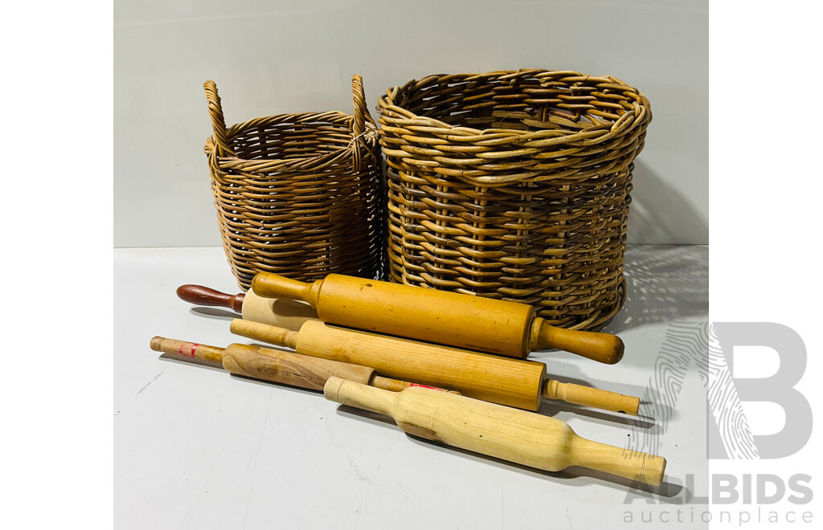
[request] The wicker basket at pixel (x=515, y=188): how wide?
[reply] approx. 29.4 cm
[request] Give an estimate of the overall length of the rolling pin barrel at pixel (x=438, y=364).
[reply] approx. 42.1 cm
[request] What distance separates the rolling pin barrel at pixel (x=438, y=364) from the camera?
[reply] approx. 99.0 cm
